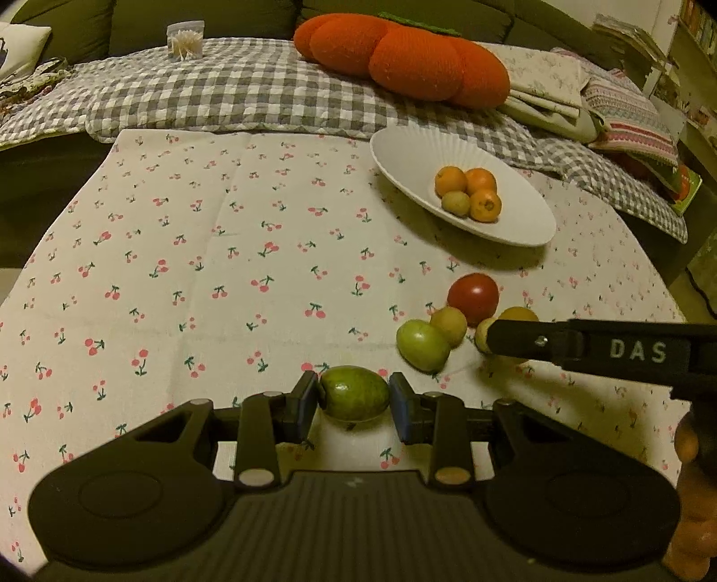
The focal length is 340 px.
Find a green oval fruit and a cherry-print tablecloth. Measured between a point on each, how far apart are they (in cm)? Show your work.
Green oval fruit: pixel (354, 393), depth ~ 14.0 cm
Cherry-print tablecloth: pixel (223, 268), depth ~ 23.5 cm
Offset across the image ~ 11.6 cm
Depth offset = 23.5 - 14.0 = 9.5 cm
Straight-line distance = sqrt(offset across the image**2 + depth offset**2) = sqrt(11.6**2 + 9.5**2) = 15.0 cm
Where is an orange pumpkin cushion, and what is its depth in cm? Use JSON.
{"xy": [403, 58], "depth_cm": 34.7}
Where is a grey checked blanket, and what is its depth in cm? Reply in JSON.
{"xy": [223, 93], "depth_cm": 35.0}
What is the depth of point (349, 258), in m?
0.266
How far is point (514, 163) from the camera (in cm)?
43.4
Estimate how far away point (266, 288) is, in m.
0.232
